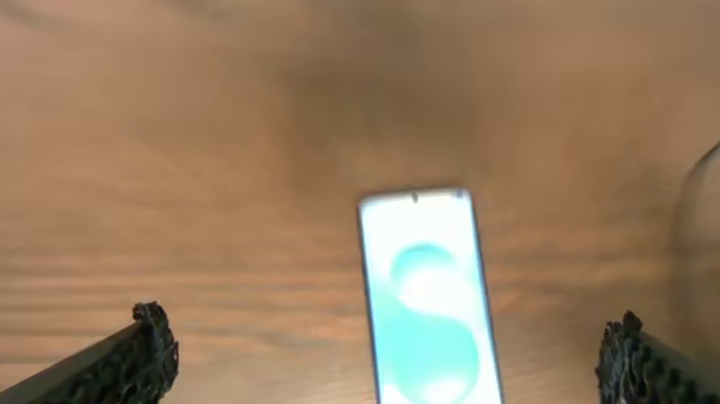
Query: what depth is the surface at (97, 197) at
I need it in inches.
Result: It's roughly 10.9 inches from the lens.
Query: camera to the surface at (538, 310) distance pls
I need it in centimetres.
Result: 28.2 centimetres, roughly.
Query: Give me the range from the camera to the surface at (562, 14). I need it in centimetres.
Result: Roughly 31.9 centimetres from the viewpoint.
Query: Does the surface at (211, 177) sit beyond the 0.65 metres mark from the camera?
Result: No.
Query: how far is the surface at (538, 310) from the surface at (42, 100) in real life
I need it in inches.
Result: About 13.2 inches.
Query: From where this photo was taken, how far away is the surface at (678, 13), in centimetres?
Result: About 32.7 centimetres from the camera.
